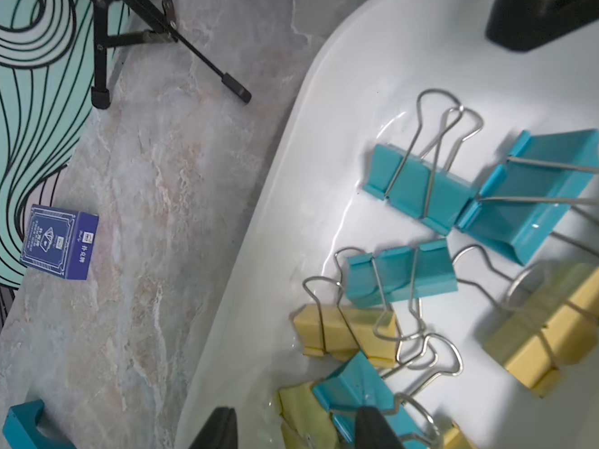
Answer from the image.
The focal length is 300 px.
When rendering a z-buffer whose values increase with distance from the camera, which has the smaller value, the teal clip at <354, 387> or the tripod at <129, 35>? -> the teal clip
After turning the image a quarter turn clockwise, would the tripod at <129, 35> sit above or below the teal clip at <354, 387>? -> above
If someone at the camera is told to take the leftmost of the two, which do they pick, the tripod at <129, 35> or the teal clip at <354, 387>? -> the tripod
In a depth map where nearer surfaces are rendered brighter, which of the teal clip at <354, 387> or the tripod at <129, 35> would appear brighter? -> the teal clip
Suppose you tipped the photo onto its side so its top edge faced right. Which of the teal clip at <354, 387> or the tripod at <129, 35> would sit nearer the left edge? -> the teal clip
